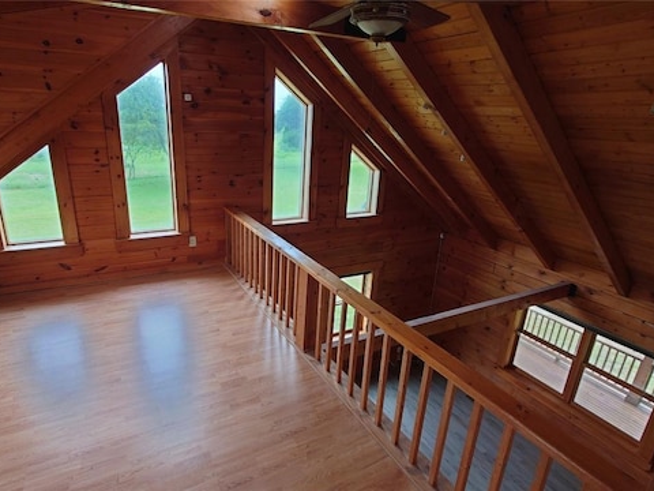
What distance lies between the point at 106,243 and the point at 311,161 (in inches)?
96.6

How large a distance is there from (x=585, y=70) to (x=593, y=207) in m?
1.39

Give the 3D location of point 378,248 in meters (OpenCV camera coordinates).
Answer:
(0.71, 0.05, 5.75)

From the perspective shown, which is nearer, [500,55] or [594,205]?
[500,55]

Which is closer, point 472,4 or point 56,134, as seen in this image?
point 472,4

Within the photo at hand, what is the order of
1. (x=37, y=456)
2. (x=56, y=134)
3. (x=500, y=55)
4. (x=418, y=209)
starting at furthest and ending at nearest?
(x=418, y=209) > (x=56, y=134) > (x=500, y=55) > (x=37, y=456)

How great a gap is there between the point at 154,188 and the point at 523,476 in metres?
4.72

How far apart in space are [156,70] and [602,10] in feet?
11.2

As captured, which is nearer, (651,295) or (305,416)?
(305,416)

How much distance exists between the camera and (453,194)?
4696 mm

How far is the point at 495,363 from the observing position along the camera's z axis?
5.52 metres

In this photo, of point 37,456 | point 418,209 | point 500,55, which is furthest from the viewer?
point 418,209

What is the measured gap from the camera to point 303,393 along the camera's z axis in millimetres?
2577

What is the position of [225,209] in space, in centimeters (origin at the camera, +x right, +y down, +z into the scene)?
(-114, -40, 432)

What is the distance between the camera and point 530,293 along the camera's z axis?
4.46 metres

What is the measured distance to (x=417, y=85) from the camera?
312 cm

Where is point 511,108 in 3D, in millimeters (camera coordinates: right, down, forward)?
(1331, -998, 2996)

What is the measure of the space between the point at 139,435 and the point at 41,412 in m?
0.65

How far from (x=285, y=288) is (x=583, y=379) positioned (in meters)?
3.72

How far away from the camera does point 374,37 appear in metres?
1.84

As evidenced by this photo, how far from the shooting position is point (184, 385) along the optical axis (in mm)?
2544

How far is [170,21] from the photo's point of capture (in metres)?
3.35

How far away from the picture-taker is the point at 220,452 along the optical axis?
209 centimetres
